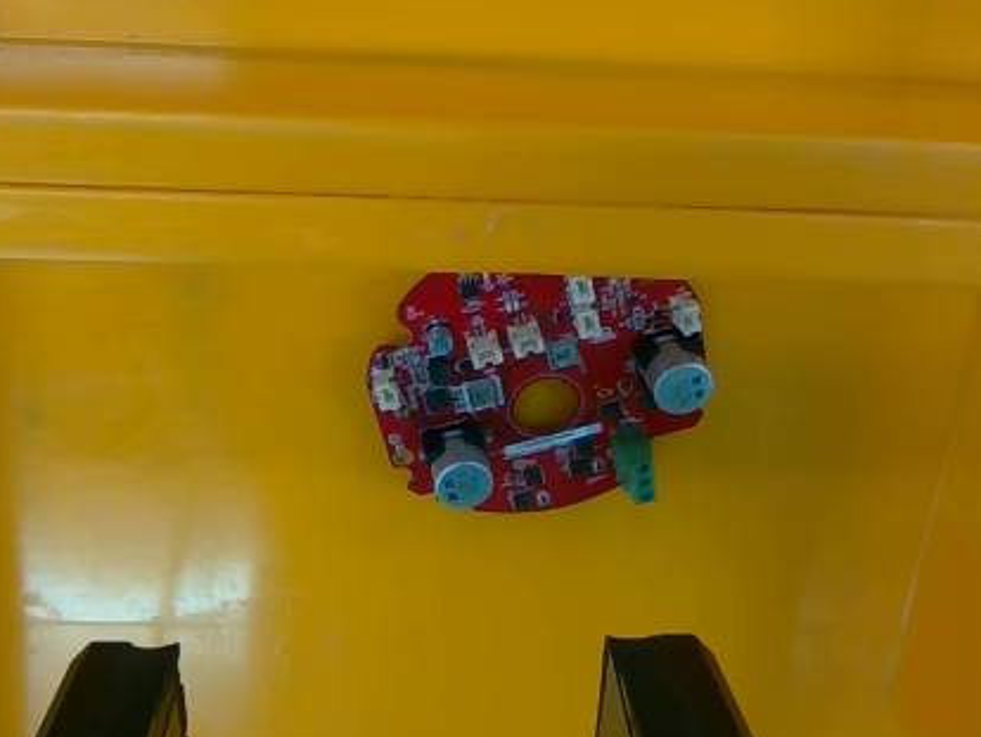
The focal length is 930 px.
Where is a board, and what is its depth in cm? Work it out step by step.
Pixel: (543, 392)
Edge pixels: (370, 392), (712, 392)
Size in pixels = 712 − 370 = 342 px
Physical size ≈ 8.9 cm
Distance from the camera = focal length × physical size / size in pixels = 930 × 8.9 / 342 = 24.2 cm
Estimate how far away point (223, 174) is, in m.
0.179
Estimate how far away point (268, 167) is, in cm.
17.9
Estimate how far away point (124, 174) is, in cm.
17.8
